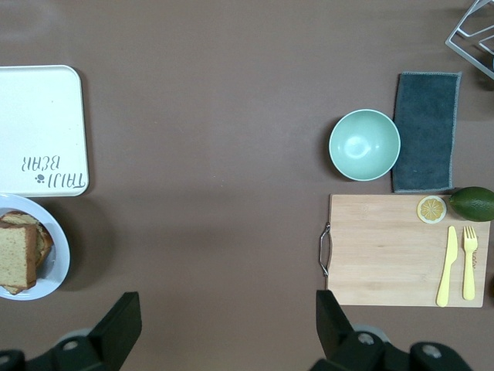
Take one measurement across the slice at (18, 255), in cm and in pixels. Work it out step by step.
Actual size ≈ 12.1 cm
Edges: (18, 225), (18, 288)
Size in the image = 288 − 225 = 63 px
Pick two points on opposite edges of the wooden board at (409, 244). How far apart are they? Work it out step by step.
Actual size ≈ 23.6 cm
Edges: (408, 305), (410, 195)
Size in the image = √((410 − 408)² + (305 − 195)²) = 110 px
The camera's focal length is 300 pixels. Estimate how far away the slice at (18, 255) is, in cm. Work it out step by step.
Distance from the camera = focal length × actual size / size in the image = 300 × 12.1 / 63 = 57.6 cm
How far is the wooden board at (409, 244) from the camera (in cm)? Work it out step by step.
Distance from the camera = focal length × actual size / size in the image = 300 × 23.6 / 110 = 64.4 cm
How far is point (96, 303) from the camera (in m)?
0.65
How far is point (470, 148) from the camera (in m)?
0.60
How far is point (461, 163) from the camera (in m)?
0.61
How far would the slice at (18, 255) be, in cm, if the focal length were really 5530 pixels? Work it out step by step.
Distance from the camera = focal length × actual size / size in the image = 5530 × 12.1 / 63 = 1062.1 cm
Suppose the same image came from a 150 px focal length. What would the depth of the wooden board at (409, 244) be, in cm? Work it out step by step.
Distance from the camera = focal length × actual size / size in the image = 150 × 23.6 / 110 = 32.2 cm
